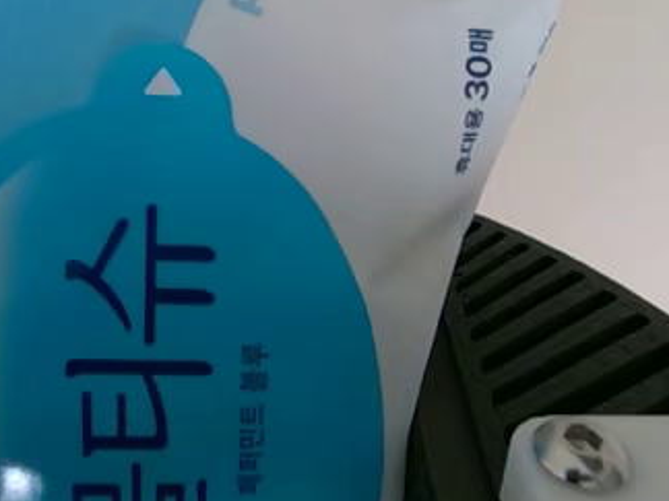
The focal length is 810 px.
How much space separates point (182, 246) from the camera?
0.251 ft

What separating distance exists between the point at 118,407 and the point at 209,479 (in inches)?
0.48

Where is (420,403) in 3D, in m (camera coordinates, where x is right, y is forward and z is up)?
(0.008, 0.086, -0.015)

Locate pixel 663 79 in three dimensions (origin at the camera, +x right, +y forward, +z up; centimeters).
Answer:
(6.3, 16.0, 3.3)

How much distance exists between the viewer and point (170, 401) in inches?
3.16

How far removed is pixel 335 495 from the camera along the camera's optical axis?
8.8 centimetres

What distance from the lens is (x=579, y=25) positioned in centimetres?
14.8

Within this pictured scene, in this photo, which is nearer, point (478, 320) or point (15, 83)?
point (15, 83)

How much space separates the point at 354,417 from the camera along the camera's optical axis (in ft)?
0.282

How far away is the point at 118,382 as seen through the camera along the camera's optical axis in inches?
3.10

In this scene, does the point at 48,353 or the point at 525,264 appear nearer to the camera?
the point at 48,353

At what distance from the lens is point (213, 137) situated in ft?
0.244

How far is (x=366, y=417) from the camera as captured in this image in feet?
0.283

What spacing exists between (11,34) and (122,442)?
0.134ft

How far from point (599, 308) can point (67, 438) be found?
6.1 cm

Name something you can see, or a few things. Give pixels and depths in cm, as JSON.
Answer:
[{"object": "pack", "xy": [160, 184], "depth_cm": 7.4}]

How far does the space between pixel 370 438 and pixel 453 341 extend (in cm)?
1.4
